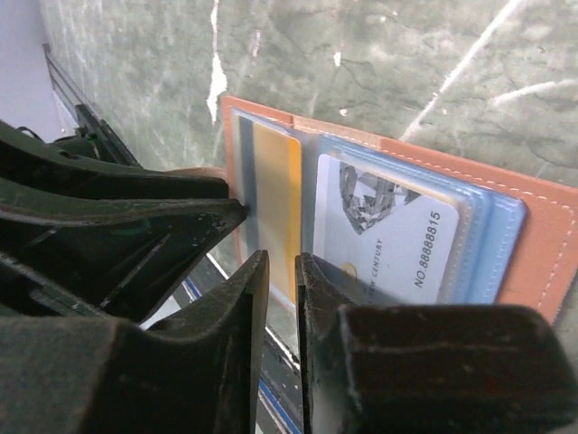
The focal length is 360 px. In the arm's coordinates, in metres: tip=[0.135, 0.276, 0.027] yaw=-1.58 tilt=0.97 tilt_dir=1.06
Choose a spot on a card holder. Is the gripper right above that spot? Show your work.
Card holder: at (538, 273)
Going straight down, the gripper lands at: (306, 246)
Gap right in the picture ≈ 0.082 m
Gap up in the picture ≈ 0.031 m (measured parallel to the ground, though from here the point appears below the landing spot)
Picture right, in the arm's axes = (cos(yaw), sin(yaw)) = (cos(-1.58), sin(-1.58)) = (-0.009, -1.000)
Picture up, in the arm's axes = (-sin(yaw), cos(yaw)) = (1.000, -0.009)
Move = gap right × picture right + gap up × picture up = 0.082 × (-0.009, -1.000) + 0.031 × (1.000, -0.009) = (0.030, -0.082) m
Target = tip + move = (0.135, 0.276) + (0.030, -0.082) = (0.165, 0.194) m
Length of the move = √(0.030² + (-0.082)²) = 0.087 m
Lined up (within 0.02 m)? 0.087 ≥ 0.02, so no
